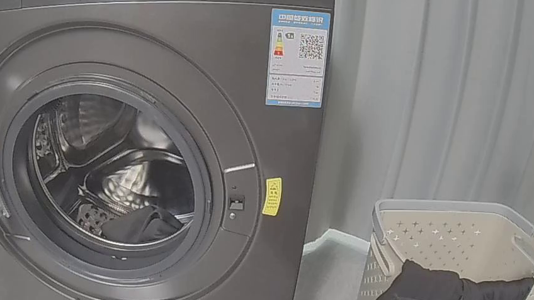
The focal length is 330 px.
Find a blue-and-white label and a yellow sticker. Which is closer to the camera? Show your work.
Blue-and-white label: pixel (299, 41), depth ≈ 35.5 cm
Yellow sticker: pixel (274, 182), depth ≈ 41.1 cm
Compare the depths: 35.5 < 41.1
Closer to the camera: blue-and-white label
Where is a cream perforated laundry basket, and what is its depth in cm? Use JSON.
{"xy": [483, 242], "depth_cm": 66.5}
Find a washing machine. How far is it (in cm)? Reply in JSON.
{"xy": [110, 141], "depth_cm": 73.6}
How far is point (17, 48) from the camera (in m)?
0.374
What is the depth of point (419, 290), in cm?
44.9
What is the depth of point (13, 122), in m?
0.410
